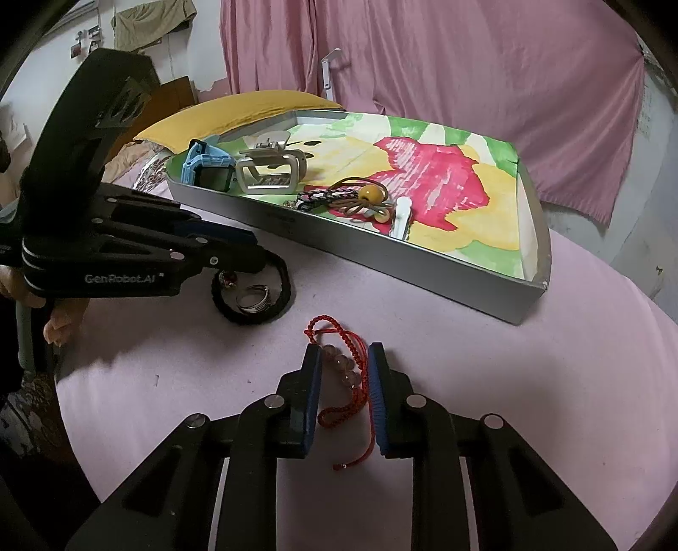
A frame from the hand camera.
- range to the yellow cushion at pixel column 237, row 108: 56 centimetres
- the spot at pixel column 515, row 168 distance from the yellow cushion at pixel column 237, row 108: 68 centimetres
- the spot at pixel column 190, row 272 observed depth: 11 centimetres
- camera range to the spot at pixel column 515, row 168: 24 centimetres
